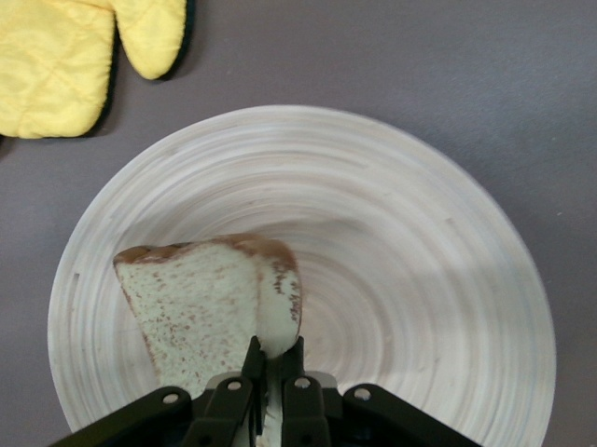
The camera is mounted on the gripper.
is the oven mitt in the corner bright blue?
no, it's yellow

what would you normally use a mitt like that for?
handling hot things

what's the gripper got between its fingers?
looks like a slice of bread

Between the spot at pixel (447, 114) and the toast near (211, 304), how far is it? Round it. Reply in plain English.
Between the toast near (211, 304) and the spot at pixel (447, 114), the distance is 18 centimeters.

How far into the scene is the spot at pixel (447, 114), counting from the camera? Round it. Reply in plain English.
Measured from the camera, the spot at pixel (447, 114) is 23 centimeters away.

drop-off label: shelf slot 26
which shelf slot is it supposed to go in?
slot 26

